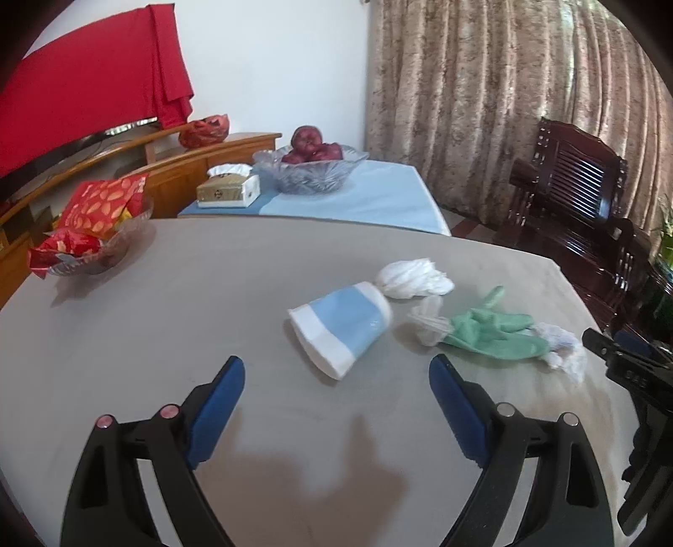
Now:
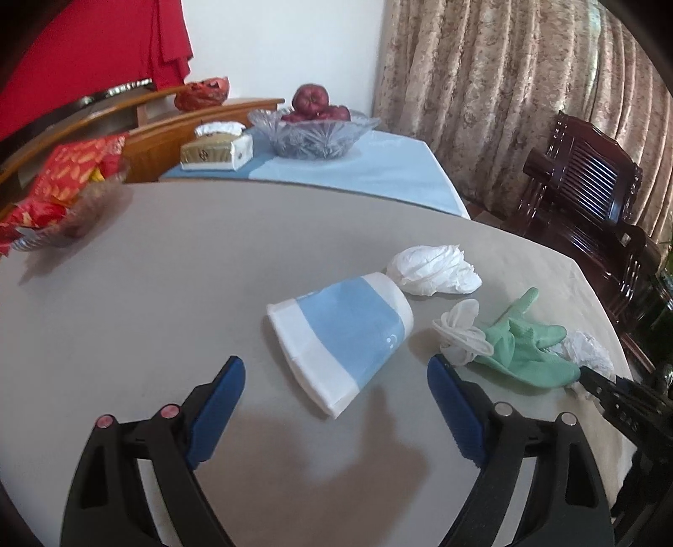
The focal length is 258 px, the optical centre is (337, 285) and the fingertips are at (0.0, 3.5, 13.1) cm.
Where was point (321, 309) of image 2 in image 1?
[326, 308]
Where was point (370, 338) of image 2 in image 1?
[360, 324]
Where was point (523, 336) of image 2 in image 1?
[486, 322]
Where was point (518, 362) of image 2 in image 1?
[484, 342]
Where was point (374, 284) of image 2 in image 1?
[362, 290]
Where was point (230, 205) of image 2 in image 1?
[247, 237]
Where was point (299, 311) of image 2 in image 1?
[311, 310]
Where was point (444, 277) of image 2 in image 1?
[418, 282]
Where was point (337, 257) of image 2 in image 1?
[336, 275]
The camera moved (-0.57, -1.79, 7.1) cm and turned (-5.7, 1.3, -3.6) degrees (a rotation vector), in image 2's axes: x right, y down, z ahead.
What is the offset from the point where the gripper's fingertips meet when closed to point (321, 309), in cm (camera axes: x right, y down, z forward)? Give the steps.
In image 1: (326, 308)
Lens distortion: small
With the camera's turn undone = (326, 308) rotated by (5.7, -1.3, 3.6) degrees = (320, 281)
Shift in y = 281 - 309 = -28 px
Pixels from centre = 281 - 285 = -4 px
Depth = (focal length · move down - pixels from centre · move ahead) / shift = (258 · (-1.79) - (-4) · 7.1) / (-28) = (-461.82 - (-28.4)) / (-28) = -433.42 / (-28) = 15.5 cm
Right of the camera = (x - centre x) · depth / focal length = (321 - 337) · 15.5 / 258 = -1.0 cm
Down from the camera = (y - centre y) · depth / focal length = (309 - 285) · 15.5 / 258 = 1.4 cm
Offset = (right, down, depth) - fingertips = (-1.0, 1.4, 15.5) - (0.0, 3.5, 13.1) = (-1.0, -2.1, 2.4) cm
Is that point where the fingertips would close? no
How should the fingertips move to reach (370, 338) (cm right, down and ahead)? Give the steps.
In image 1: (360, 324)
Lens distortion: small
With the camera's turn undone = (360, 324) rotated by (5.7, -1.3, 3.6) degrees = (352, 299)
Shift in y = 299 - 338 = -39 px
Pixels from centre = 299 - 285 = 14 px
Depth = (focal length · move down - pixels from centre · move ahead) / shift = (258 · (-1.79) - 14 · 7.1) / (-39) = (-461.82 - 99.4) / (-39) = -561.22 / (-39) = 14.4 cm
Right of the camera = (x - centre x) · depth / focal length = (370 - 337) · 14.4 / 258 = 1.8 cm
Down from the camera = (y - centre y) · depth / focal length = (338 - 285) · 14.4 / 258 = 3.0 cm
Offset = (right, down, depth) - fingertips = (1.8, 3.0, 14.4) - (0.0, 3.5, 13.1) = (1.8, -0.5, 1.3) cm
Is that point where the fingertips would close? maybe
